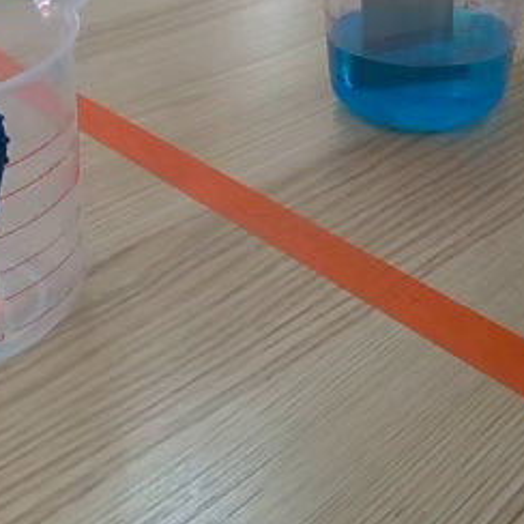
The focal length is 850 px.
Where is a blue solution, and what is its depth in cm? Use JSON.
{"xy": [441, 84], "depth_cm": 33.6}
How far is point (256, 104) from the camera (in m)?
0.38
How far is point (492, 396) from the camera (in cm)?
22.0
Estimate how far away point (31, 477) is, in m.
0.20
